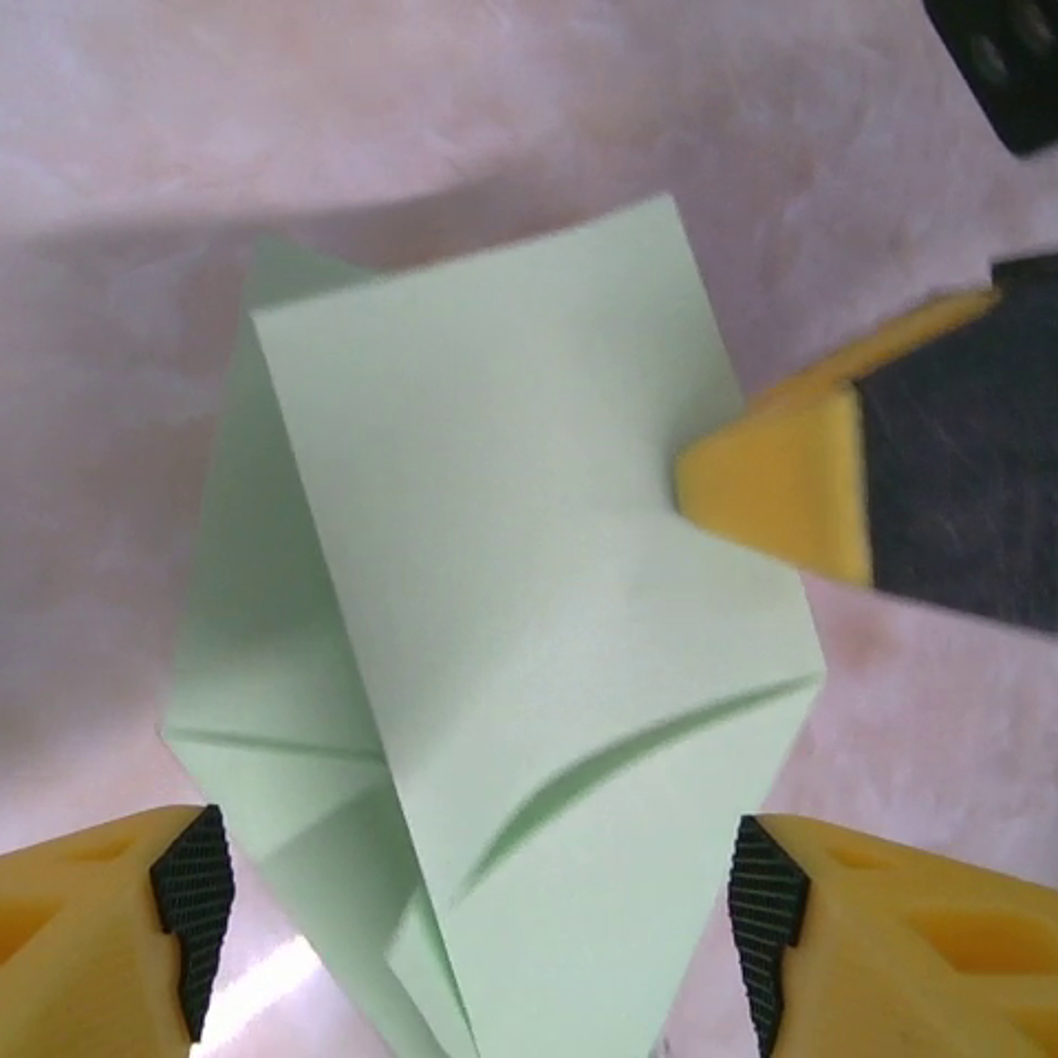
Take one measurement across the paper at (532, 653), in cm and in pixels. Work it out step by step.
True span ≈ 12.4 cm
Edge pixels: (168, 734), (801, 595)
Apparent span = √((801 - 168)² + (734 - 595)²) = 648 px
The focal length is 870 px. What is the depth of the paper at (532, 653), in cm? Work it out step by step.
Depth = focal length · true span / apparent span = 870 · 12.4 / 648 = 16.6 cm
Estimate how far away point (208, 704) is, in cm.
15.5
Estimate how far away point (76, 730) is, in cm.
14.3
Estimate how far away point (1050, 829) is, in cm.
31.2
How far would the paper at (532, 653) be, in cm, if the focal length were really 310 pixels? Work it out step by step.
Depth = focal length · true span / apparent span = 310 · 12.4 / 648 = 5.9 cm
